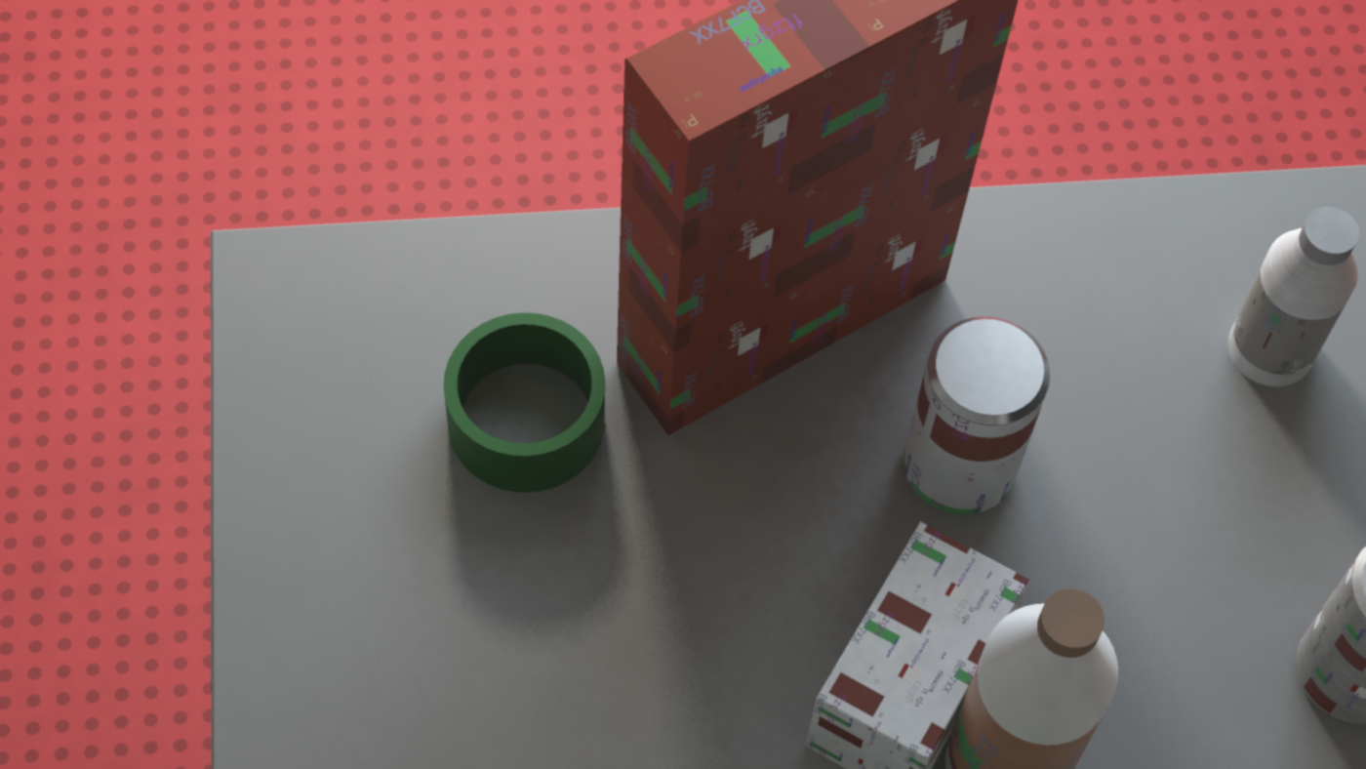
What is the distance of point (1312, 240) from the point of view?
4.445ft

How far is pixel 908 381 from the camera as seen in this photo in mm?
1459

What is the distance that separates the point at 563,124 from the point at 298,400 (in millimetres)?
901

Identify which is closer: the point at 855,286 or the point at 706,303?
the point at 706,303

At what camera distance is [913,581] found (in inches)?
51.92

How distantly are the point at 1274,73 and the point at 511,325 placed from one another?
1178 millimetres

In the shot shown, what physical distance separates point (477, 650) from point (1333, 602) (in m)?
0.463

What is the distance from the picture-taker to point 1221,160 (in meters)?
2.305

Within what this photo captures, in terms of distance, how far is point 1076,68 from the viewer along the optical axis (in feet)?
7.700

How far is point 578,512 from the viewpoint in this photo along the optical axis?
141.2cm

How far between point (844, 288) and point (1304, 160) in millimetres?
1031

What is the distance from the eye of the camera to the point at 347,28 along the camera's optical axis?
2338mm

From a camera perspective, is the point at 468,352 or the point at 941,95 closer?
the point at 941,95

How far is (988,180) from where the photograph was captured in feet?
7.497

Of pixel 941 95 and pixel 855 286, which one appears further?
pixel 855 286

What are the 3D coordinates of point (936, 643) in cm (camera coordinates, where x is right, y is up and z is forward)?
(13.3, -13.6, 130.3)

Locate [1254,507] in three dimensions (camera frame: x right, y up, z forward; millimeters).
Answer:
(329, -71, 1429)

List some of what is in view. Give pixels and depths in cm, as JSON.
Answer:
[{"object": "bottle", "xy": [1296, 299], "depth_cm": 138.3}]
